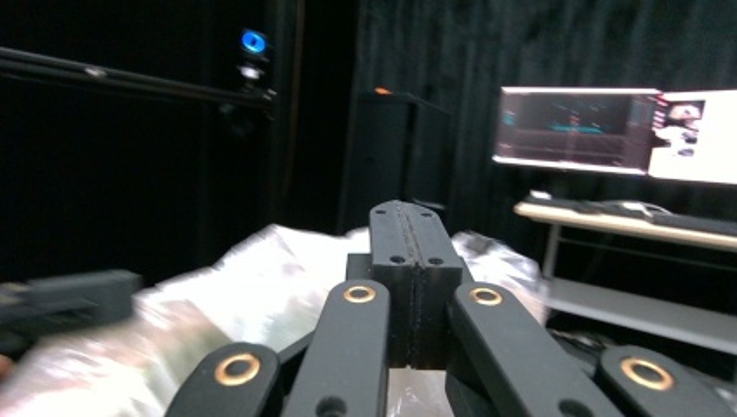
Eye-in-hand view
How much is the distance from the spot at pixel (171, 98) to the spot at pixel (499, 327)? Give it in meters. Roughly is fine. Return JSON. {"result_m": 1.36}
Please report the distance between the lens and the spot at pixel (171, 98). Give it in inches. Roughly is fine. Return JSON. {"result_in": 47}
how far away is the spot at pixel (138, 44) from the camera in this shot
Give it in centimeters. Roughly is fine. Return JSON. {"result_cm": 111}
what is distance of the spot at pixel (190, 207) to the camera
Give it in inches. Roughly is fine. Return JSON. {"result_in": 53}
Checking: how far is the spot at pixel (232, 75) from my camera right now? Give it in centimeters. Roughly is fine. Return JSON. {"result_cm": 137}
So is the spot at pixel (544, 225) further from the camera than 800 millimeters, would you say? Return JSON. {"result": true}
